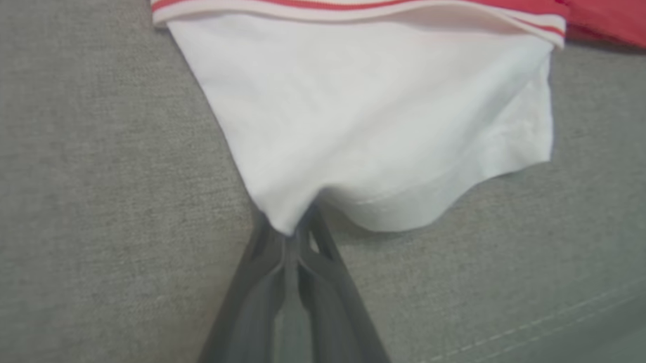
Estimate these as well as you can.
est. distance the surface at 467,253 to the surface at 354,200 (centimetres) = 4.9
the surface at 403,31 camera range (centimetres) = 13.2
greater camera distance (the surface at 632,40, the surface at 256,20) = surface at 632,40
